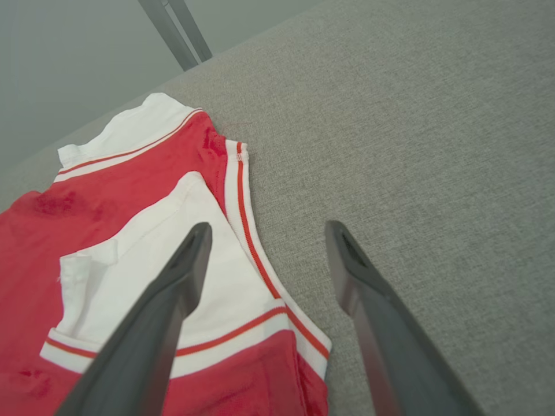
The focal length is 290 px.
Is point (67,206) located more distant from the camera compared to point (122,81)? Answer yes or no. no
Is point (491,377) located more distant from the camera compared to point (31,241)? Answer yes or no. no
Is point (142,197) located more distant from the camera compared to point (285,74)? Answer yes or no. no
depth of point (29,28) 20 inches
